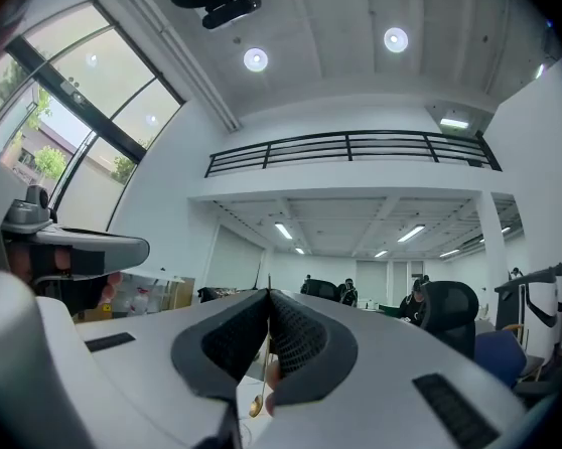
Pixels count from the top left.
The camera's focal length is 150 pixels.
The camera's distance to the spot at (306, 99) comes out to 2.77 m.
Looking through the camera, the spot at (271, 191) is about 2.25 m away.
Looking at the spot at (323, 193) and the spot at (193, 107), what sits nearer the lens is the spot at (323, 193).
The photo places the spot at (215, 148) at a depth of 3.29 m.
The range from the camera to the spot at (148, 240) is 1.99 m.
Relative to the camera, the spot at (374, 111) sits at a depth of 2.41 m.
